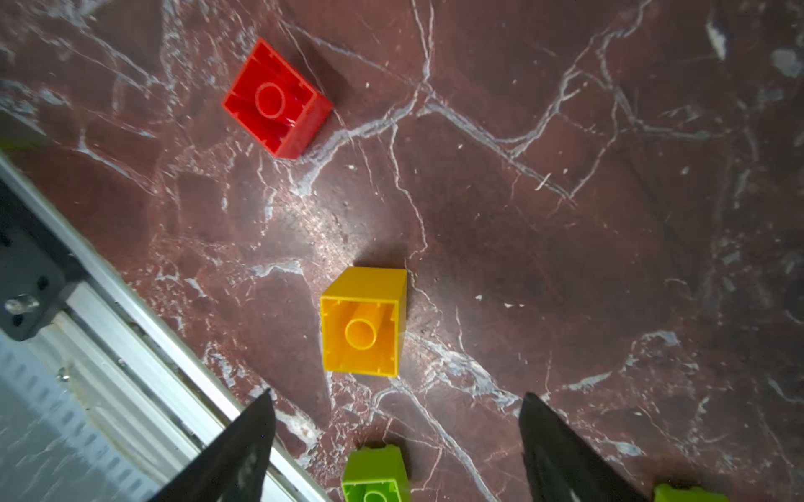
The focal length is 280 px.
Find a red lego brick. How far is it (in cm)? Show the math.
Location: (272, 100)
Opposite edges: (248, 130), (300, 75)
Span in pixels = √((300 - 248)² + (130 - 75)²) = 76 px
Real span ≈ 3.1 cm
Distance = focal length · real span / span in pixels = 280 · 3.1 / 76 = 11.4 cm
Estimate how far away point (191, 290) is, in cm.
17.1
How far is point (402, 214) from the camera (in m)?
0.144
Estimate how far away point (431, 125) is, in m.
0.134
